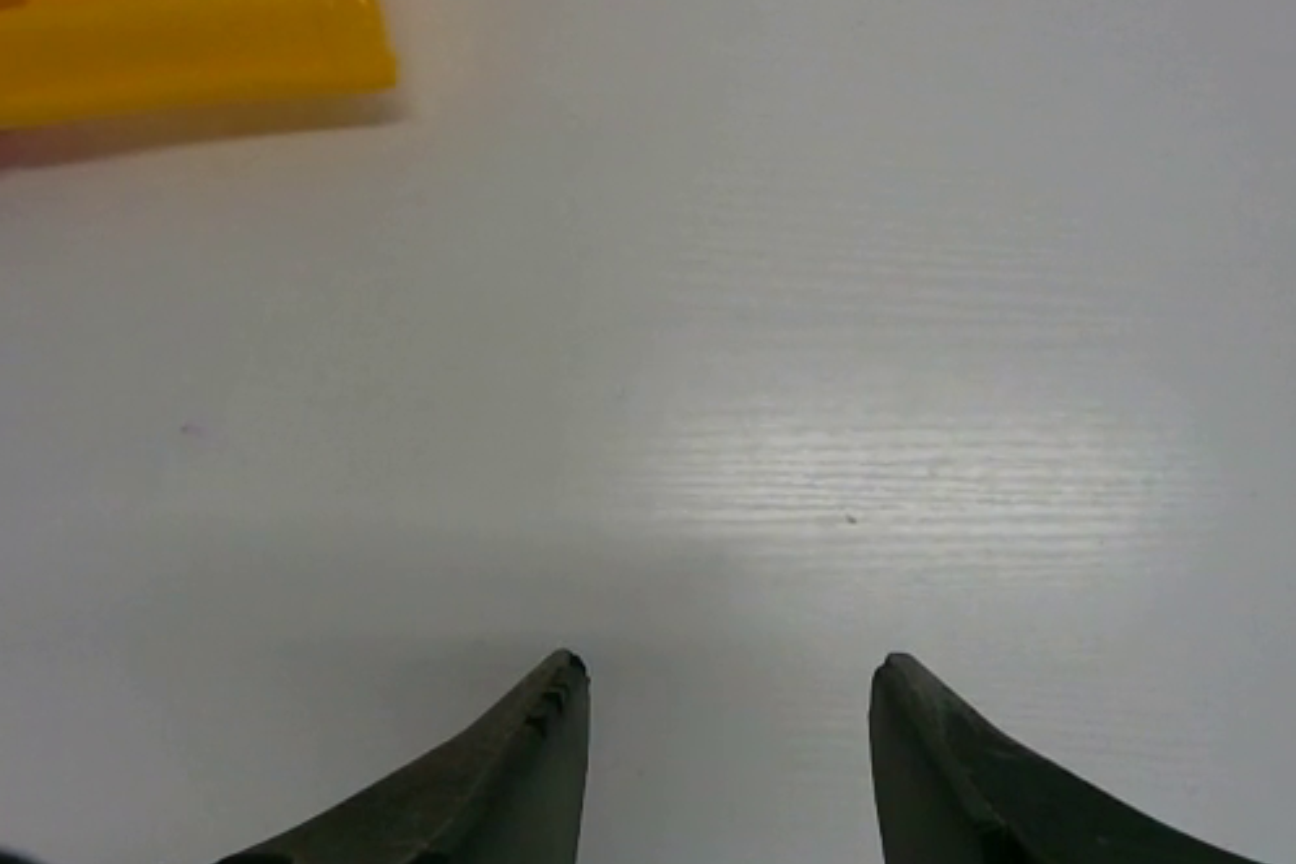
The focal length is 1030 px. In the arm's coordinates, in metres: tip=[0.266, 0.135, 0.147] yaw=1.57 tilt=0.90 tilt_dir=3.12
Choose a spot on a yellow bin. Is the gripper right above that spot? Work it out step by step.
Yellow bin: at (42, 9)
Where the gripper would land: (721, 629)
Gap right in the picture ≈ -0.170 m
Gap up in the picture ≈ 0.161 m
Picture right, in the arm's axes = (cos(yaw), sin(yaw)) = (cos(1.57), sin(1.57)) = (0.001, 1.000)
Picture up, in the arm's axes = (-sin(yaw), cos(yaw)) = (-1.000, 0.001)
Move = gap right * picture right + gap up * picture up = -0.170 * (0.001, 1.000) + 0.161 * (-1.000, 0.001) = (-0.161, -0.170) m
Goal = tip + move = (0.266, 0.135) + (-0.161, -0.170) = (0.105, -0.035) m
Distance to move = sqrt((-0.161)^2 + (-0.170)^2) = 0.234 m
Lined up (within 0.02 m)? 0.234 >= 0.02, so no
